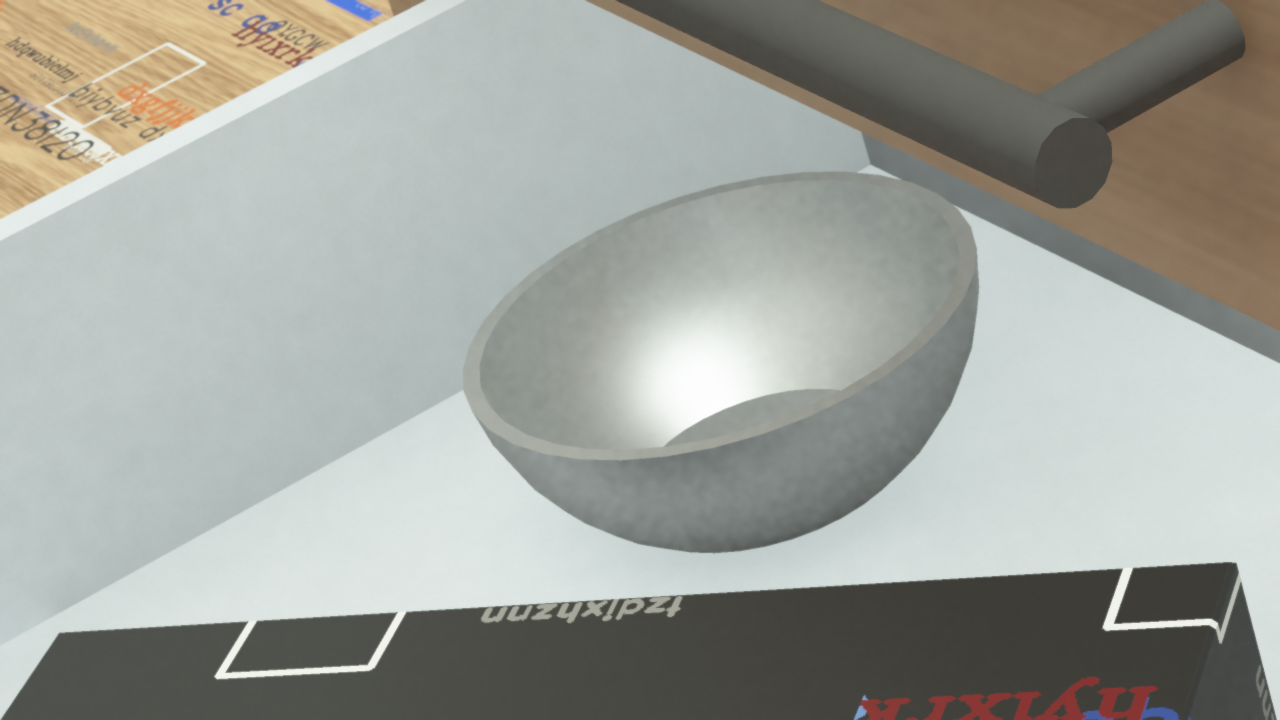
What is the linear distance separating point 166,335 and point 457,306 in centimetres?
5.9

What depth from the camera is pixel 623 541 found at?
726mm

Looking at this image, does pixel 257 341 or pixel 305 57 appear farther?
pixel 305 57

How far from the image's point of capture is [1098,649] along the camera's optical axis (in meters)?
0.590

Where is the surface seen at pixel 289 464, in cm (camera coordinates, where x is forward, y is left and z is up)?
(77.5, 6.5, -1.9)

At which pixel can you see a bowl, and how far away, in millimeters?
[731, 357], 751 millimeters

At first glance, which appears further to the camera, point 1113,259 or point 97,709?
point 1113,259

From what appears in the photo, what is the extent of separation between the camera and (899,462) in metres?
0.696

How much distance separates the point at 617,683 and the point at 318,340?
0.559 ft

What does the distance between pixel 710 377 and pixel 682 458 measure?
0.250ft

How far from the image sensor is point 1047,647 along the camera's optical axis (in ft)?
1.949

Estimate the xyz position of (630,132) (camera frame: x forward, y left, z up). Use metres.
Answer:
(0.790, 0.002, 0.043)

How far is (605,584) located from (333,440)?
8.4 centimetres

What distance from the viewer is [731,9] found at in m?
0.535

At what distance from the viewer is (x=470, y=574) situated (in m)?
0.731

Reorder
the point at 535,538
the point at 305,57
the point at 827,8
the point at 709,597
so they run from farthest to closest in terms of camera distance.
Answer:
the point at 305,57 → the point at 535,538 → the point at 709,597 → the point at 827,8

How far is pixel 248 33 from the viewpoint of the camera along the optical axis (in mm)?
1538

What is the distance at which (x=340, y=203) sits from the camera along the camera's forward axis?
0.764 m
